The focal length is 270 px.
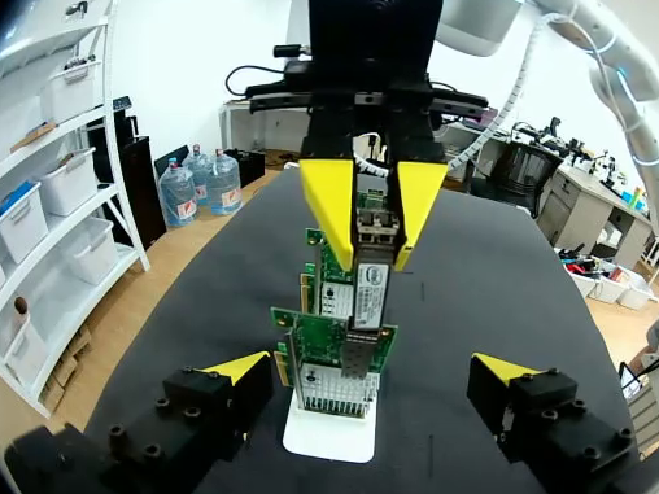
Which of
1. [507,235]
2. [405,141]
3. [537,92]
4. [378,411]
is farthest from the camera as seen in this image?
[537,92]

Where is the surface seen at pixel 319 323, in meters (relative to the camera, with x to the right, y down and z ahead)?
(-0.006, 0.040, 0.138)

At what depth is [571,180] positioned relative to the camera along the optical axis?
1.315 meters

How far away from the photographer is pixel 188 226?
5.976ft

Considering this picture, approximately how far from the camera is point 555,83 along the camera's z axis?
1.819m

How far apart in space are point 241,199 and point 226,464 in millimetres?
2217

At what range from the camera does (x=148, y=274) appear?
55.03 inches

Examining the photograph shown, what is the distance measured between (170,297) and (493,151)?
111.79 inches

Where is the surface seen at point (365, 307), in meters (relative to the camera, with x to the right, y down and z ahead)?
(0.015, 0.026, 0.113)

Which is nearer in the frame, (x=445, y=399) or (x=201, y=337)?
(x=445, y=399)

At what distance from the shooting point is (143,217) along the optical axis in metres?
1.511

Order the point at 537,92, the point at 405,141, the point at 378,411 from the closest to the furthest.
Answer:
the point at 405,141 < the point at 378,411 < the point at 537,92

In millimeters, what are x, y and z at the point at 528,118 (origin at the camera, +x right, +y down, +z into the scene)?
(2130, -1479, 2180)

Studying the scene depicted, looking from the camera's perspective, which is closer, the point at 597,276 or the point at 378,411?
the point at 378,411

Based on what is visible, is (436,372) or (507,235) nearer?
(436,372)

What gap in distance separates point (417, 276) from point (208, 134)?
8.633 feet

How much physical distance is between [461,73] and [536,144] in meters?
1.296

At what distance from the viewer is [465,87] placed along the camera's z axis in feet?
7.517

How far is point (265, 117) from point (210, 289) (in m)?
3.283

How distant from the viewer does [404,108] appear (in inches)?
5.62

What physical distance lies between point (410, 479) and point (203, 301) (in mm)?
313

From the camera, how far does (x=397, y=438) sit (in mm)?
200

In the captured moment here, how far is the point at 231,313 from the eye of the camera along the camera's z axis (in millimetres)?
319
